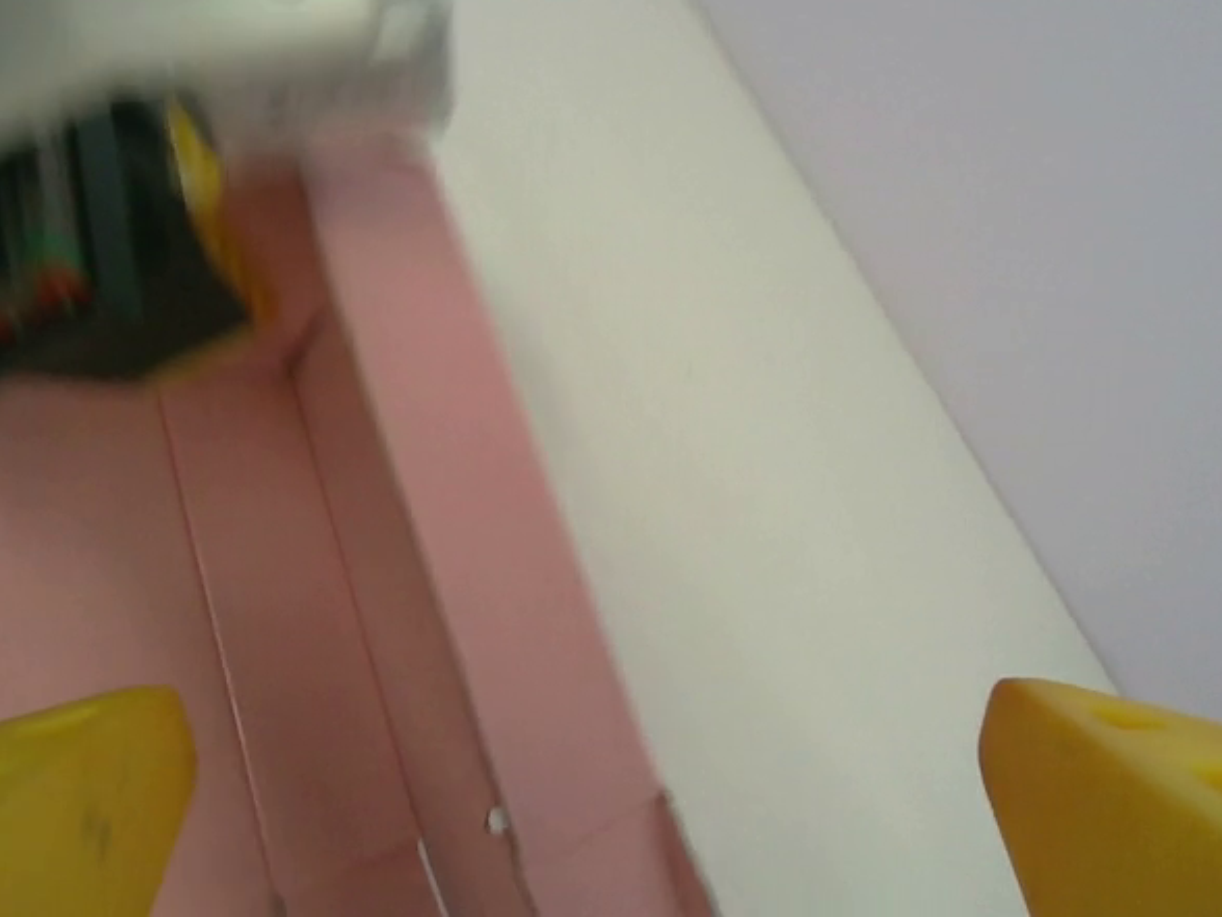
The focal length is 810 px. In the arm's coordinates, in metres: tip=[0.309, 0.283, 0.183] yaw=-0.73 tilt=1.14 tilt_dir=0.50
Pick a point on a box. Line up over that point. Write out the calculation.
Box: pixel (443, 545)
Where the gripper would land: (234, 836)
Error right in the picture ≈ -0.001 m
Error up in the picture ≈ 0.038 m
Picture right, in the arm's axes = (cos(yaw), sin(yaw)) = (cos(-0.73), sin(-0.73)) = (0.745, -0.667)
Picture up, in the arm's axes = (-sin(yaw), cos(yaw)) = (0.667, 0.745)
Move = error right × picture right + error up × picture up = -0.001 × (0.745, -0.667) + 0.038 × (0.667, 0.745) = (0.025, 0.029) m
New position = tip + move = (0.309, 0.283) + (0.025, 0.029) = (0.334, 0.312) m
Distance to move = √(0.025² + 0.029²) = 0.038 m
Lined up to begin with (within 0.02 m)? 0.038 ≥ 0.02, so no
